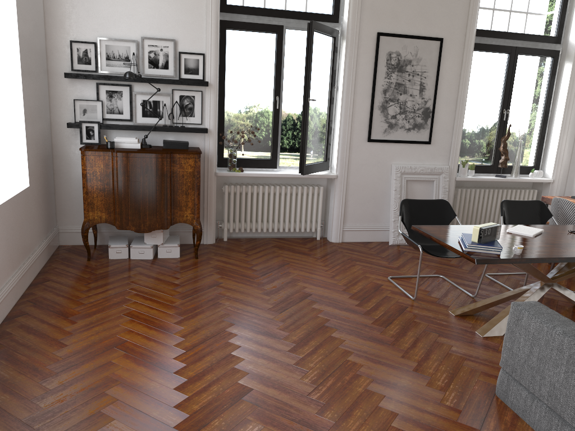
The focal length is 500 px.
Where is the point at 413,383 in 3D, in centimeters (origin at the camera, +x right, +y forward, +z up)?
(84, 332, -104)

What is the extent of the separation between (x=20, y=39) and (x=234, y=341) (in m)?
3.27

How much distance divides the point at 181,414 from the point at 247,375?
1.86ft

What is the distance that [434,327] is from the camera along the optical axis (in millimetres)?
4185

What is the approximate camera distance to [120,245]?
5.46 meters

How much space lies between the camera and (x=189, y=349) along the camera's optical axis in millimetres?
3594

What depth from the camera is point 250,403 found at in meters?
3.00

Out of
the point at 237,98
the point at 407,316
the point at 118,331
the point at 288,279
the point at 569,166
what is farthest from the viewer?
the point at 569,166

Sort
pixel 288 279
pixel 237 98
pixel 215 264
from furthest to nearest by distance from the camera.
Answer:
pixel 237 98
pixel 215 264
pixel 288 279

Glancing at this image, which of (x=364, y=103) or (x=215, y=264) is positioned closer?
(x=215, y=264)

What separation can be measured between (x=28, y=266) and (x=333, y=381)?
3.05 metres

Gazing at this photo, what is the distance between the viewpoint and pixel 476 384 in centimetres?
335

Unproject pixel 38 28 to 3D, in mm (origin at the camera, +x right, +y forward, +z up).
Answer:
(-2514, 5026, 2000)

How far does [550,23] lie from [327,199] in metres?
3.92

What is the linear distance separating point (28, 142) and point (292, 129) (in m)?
5.58

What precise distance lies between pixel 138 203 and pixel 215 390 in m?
2.73

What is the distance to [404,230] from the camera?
6640 millimetres

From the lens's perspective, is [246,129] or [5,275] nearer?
[5,275]

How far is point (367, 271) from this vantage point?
553 centimetres

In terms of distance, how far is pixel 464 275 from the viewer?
18.3 ft

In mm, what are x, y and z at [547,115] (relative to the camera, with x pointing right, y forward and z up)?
(3746, 7165, 1599)

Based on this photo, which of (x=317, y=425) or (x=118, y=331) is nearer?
(x=317, y=425)

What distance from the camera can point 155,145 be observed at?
582cm
